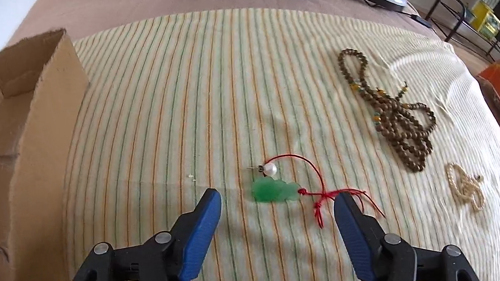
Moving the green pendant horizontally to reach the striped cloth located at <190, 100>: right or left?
left
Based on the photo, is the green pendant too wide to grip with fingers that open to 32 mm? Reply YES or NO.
NO
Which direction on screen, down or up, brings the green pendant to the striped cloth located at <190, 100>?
up
